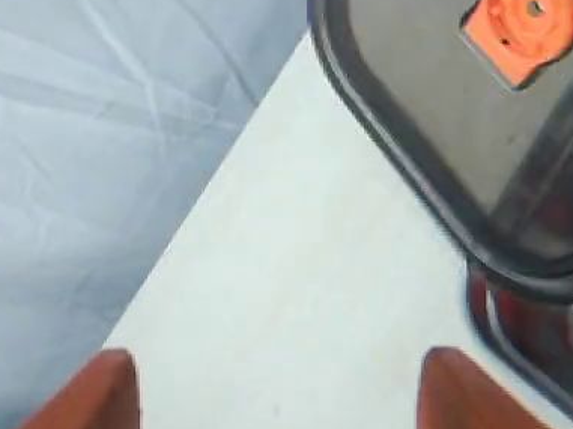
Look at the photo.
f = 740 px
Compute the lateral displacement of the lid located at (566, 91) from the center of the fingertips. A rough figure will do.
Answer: 12 centimeters right
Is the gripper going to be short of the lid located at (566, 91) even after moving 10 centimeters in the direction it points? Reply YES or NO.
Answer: YES
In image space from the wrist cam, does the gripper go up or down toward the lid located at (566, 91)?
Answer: up
